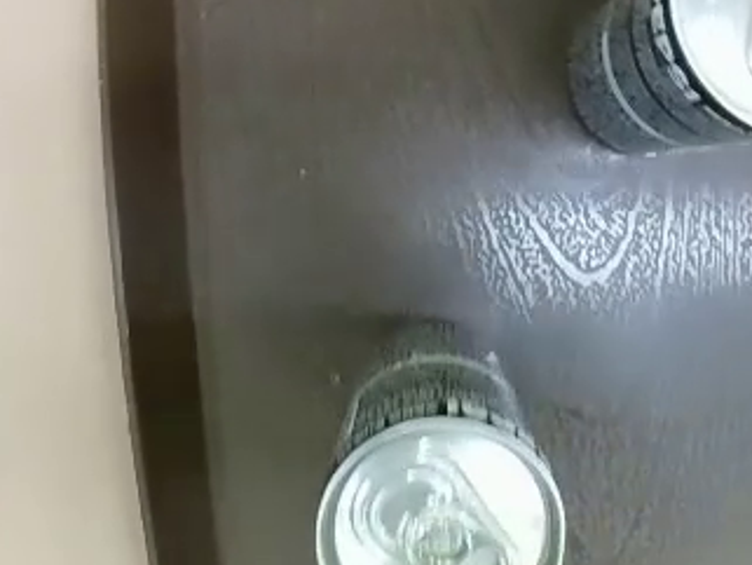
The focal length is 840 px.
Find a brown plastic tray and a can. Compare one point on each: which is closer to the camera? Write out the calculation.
Brown plastic tray: pixel (350, 155), depth ≈ 26.5 cm
Can: pixel (439, 514), depth ≈ 17.3 cm
Depths: 17.3 < 26.5
Closer: can
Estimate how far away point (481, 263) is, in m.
0.275
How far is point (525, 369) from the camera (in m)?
0.284
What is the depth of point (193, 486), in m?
0.287
